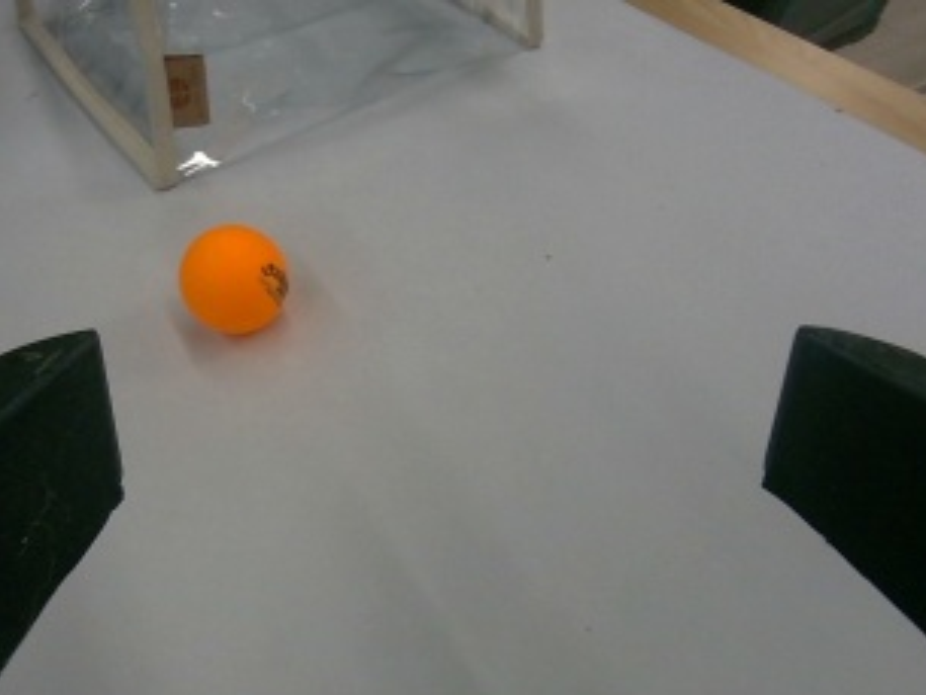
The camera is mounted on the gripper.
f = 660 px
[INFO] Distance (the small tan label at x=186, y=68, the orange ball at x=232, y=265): 11.2 cm
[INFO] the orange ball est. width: 3.8 cm
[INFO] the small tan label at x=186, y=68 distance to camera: 28.4 cm
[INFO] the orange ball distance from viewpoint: 23.2 cm
